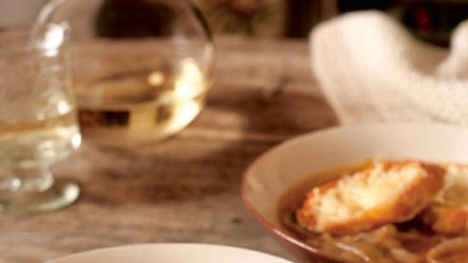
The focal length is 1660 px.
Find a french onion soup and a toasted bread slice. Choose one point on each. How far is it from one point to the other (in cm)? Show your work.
French onion soup: pixel (418, 217), depth: about 90.6 cm
Toasted bread slice: pixel (370, 197), depth: about 89.4 cm
Gap in the image plane: about 2.9 cm
Depth gap = 90.6 - 89.4 = 1.2 cm
Total distance = sqrt(gap in the image plane^2 + depth gap^2) = sqrt(2.9^2 + 1.2^2) = 3.1 cm
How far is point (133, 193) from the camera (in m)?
0.963
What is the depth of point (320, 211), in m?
0.901
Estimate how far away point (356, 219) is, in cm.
88.4
